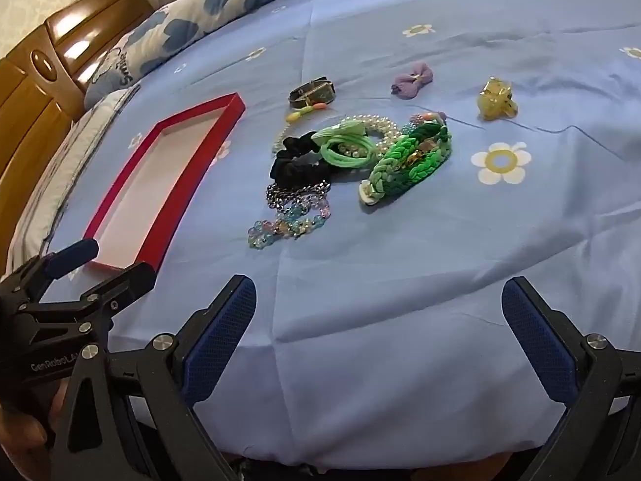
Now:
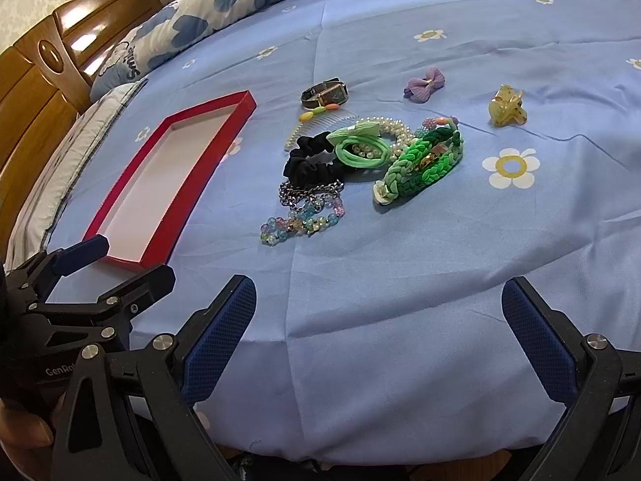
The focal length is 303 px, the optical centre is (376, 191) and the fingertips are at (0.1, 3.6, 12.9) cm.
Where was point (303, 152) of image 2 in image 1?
[289, 153]
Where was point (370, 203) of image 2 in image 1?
[356, 203]
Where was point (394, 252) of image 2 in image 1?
[380, 253]
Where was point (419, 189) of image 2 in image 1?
[406, 188]
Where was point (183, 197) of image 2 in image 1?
[173, 202]
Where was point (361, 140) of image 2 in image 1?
[346, 139]
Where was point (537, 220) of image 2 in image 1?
[528, 217]
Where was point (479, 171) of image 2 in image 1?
[467, 167]
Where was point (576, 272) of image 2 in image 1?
[570, 270]
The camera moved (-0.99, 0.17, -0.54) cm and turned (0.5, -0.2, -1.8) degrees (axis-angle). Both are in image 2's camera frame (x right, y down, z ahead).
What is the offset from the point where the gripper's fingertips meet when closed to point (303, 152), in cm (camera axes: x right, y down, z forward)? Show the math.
Match in image 1: (289, 153)
Lens distortion: small
Without the rotation = (289, 153) rotated by (-0.5, 0.2, 1.8) degrees = (291, 153)
Parallax in x = 291 - 303 = -12 px
Pixels from centre = 291 - 376 = -85 px
Depth = (focal length × move right - pixels from centre × move ahead) / parallax = (303 × (-0.99) - (-85) × (-0.54)) / (-12) = (-299.97 - 45.9) / (-12) = -345.87 / (-12) = 28.8 cm
Right of the camera ≈ -7.2 cm
Down from the camera ≈ -3.9 cm
Offset = (right, down, depth) - fingertips = (-7.2, -3.9, 28.8) - (0.1, 3.6, 12.9) = (-7.3, -7.5, 15.9) cm
Between the fingers? no
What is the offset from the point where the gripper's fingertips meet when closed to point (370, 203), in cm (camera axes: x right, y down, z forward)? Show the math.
Match in image 1: (356, 203)
Lens distortion: small
Without the rotation = (356, 203) rotated by (-0.5, 0.2, 1.8) degrees = (357, 205)
Parallax in x = 357 - 370 = -13 px
Pixels from centre = 357 - 376 = -19 px
Depth = (focal length × move right - pixels from centre × move ahead) / parallax = (303 × (-0.99) - (-19) × (-0.54)) / (-13) = (-299.97 - 10.26) / (-13) = -310.23 / (-13) = 23.9 cm
Right of the camera = (x - centre x) × depth / focal length = (370 - 376) × 23.9 / 303 = -0.5 cm
Down from the camera = (y - centre y) × depth / focal length = (203 - 191) × 23.9 / 303 = 0.9 cm
Offset = (right, down, depth) - fingertips = (-0.5, 0.9, 23.9) - (0.1, 3.6, 12.9) = (-0.6, -2.7, 11.0) cm
Between the fingers? no
